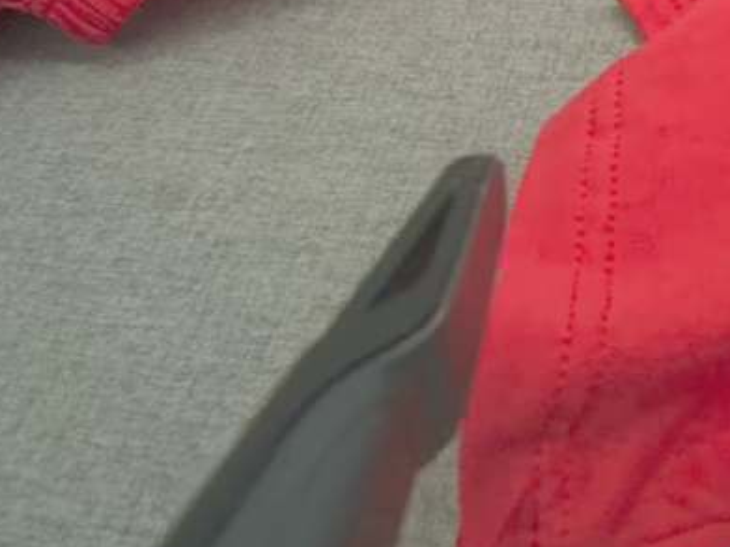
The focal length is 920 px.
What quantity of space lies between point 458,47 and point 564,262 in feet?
0.325

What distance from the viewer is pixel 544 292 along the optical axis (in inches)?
5.32

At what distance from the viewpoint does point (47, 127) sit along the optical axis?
240 mm

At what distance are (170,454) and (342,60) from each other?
98mm

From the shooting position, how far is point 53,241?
0.217 metres

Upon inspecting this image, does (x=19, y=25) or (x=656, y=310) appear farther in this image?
(x=19, y=25)

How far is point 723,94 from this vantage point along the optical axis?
0.147 metres

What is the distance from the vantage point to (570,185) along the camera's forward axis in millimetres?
145

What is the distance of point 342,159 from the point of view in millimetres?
209

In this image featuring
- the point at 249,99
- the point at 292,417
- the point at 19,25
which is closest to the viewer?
the point at 292,417

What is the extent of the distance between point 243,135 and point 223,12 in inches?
1.92

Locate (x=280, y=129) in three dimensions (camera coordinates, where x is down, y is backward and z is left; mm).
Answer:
(-33, -219, 18)

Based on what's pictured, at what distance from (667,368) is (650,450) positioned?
0.017 m

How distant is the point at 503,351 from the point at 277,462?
2.37 inches

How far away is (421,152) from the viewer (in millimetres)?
204

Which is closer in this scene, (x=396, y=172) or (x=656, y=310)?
(x=656, y=310)

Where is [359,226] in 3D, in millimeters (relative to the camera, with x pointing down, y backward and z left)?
(-10, -197, 1)

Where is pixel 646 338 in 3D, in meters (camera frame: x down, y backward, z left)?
(0.010, -0.128, -0.039)

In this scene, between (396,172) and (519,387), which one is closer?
(519,387)

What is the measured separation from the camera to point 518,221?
0.481 feet

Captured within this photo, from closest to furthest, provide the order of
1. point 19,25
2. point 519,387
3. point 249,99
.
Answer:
1. point 519,387
2. point 249,99
3. point 19,25

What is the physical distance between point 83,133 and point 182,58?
0.029 metres

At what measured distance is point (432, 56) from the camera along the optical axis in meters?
0.221
